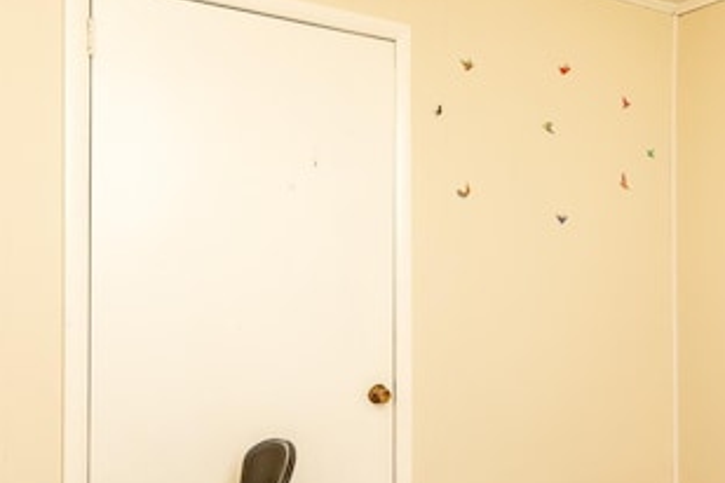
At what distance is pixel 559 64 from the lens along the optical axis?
2967mm

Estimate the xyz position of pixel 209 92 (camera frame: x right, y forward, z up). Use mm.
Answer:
(-435, 2337, 429)

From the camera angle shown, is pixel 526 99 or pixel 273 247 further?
pixel 526 99

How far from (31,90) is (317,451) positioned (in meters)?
1.31

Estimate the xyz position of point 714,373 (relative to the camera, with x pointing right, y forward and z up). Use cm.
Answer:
(146, 298, -55)

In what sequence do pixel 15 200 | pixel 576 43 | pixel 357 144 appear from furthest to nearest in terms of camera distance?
pixel 576 43
pixel 357 144
pixel 15 200

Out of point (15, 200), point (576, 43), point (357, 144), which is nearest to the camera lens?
point (15, 200)

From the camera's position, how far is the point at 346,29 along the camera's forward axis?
255 centimetres

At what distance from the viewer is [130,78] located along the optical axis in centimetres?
224

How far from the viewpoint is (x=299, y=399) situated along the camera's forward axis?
240 cm

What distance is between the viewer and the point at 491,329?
109 inches

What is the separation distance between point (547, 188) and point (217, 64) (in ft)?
4.28

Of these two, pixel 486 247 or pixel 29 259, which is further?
pixel 486 247

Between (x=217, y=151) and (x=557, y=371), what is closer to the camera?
(x=217, y=151)

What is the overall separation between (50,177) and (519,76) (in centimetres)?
166

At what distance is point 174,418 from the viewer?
2.22m

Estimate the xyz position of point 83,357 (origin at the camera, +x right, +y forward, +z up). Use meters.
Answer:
(-0.74, 2.13, -0.32)

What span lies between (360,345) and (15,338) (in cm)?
99

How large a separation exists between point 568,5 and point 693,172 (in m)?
0.87

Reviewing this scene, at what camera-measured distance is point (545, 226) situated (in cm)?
290

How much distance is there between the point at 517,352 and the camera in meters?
2.81

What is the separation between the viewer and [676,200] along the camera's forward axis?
10.5 feet

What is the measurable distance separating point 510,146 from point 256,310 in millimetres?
1147
